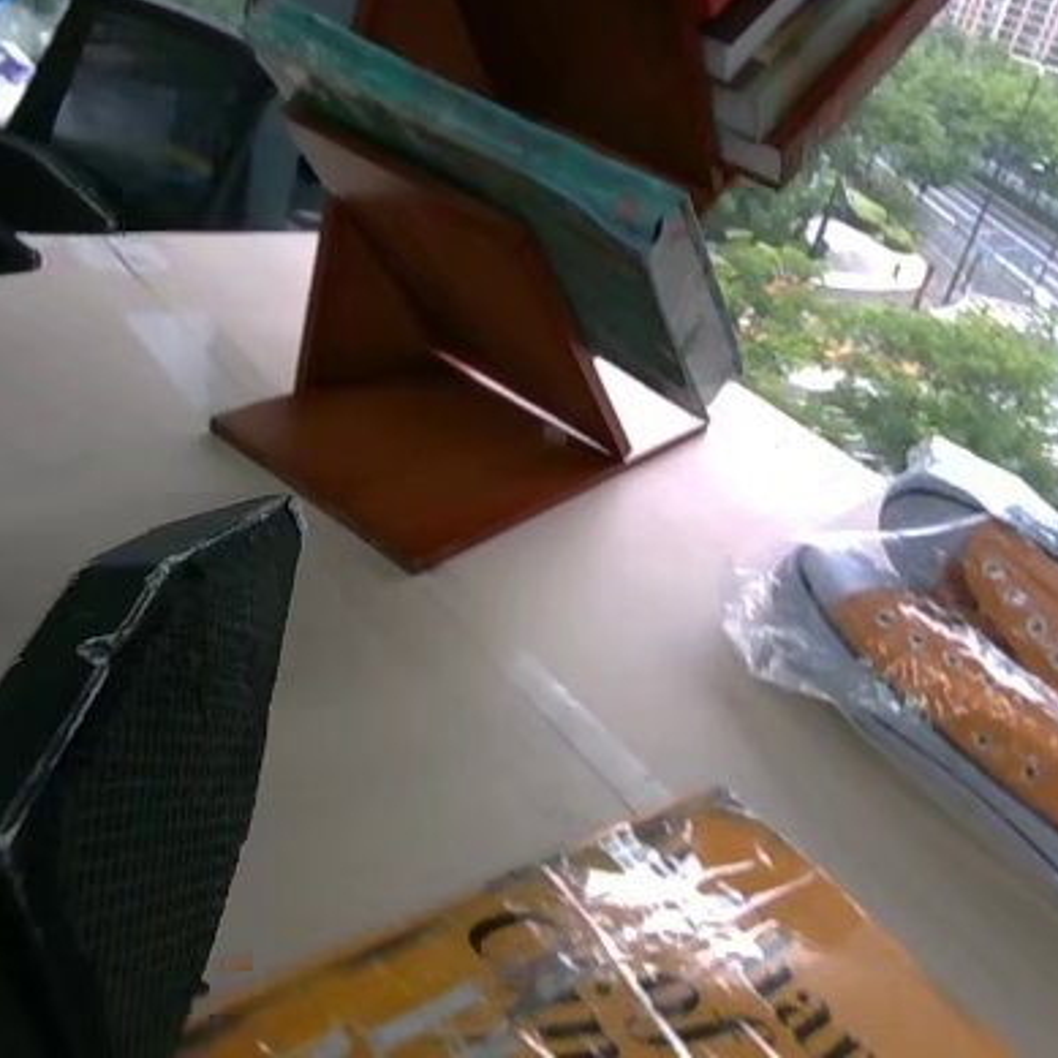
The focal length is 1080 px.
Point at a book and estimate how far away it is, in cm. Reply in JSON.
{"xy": [523, 189], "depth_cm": 42.7}
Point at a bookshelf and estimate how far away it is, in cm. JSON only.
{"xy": [455, 363], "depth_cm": 68.5}
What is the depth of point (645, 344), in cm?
49.6
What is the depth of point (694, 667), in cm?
47.8
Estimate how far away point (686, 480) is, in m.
0.636
